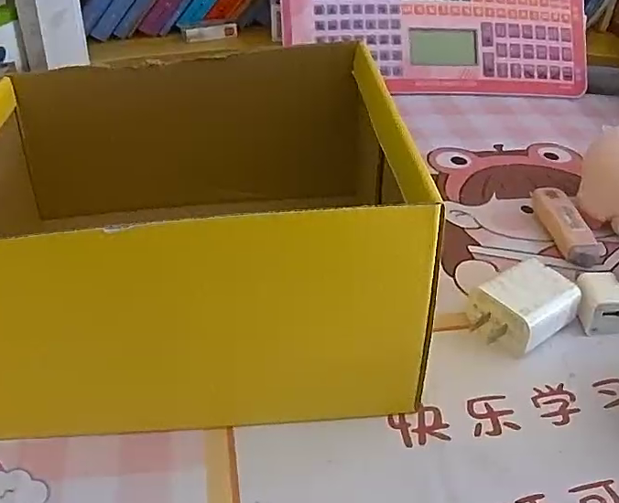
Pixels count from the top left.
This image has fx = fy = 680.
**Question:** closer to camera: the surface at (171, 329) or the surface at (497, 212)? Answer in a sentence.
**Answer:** Between the surface at (497, 212) and the surface at (171, 329), the nearer to the camera turns out to be the surface at (171, 329).

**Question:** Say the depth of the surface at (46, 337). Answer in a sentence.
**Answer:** The camera sees the surface at (46, 337) at a depth of 28.0 cm.

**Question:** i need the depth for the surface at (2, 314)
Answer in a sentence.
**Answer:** Looking through the camera, the surface at (2, 314) is about 27.1 cm away.

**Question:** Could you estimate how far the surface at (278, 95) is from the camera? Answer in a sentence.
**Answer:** Along the camera's viewing axis, the surface at (278, 95) is 45.8 cm out.

